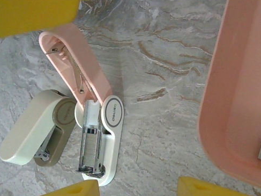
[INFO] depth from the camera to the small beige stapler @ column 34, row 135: 6.2 inches
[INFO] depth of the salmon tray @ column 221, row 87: 4.2 inches
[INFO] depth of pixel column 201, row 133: 3.5 inches
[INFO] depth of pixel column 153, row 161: 5.5 inches
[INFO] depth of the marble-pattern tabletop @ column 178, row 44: 6.2 inches
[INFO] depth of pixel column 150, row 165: 5.5 inches
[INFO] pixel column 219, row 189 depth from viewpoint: 2.9 inches
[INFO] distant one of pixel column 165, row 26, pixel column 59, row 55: pixel column 165, row 26
